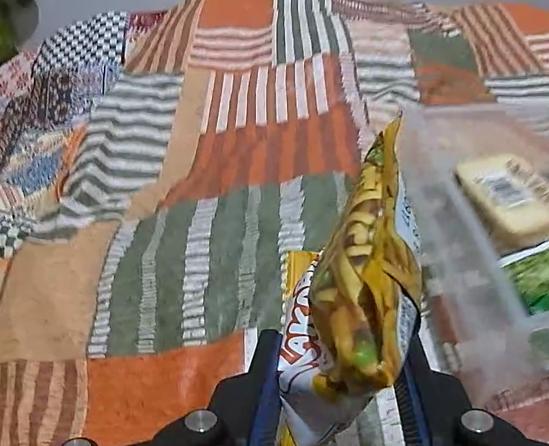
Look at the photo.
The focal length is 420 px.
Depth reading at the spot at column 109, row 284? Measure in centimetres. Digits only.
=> 27.7
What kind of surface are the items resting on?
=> They are on a patchwork-style cloth with striped and checked patches.
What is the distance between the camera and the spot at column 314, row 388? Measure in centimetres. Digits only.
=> 9.1
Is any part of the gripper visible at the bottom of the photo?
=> Yes, its dark fingers are.
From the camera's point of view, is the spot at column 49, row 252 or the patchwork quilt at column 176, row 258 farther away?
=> spot at column 49, row 252
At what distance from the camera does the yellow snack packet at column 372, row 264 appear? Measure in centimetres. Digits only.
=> 8.5
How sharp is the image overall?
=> It is fairly soft and slightly blurry.
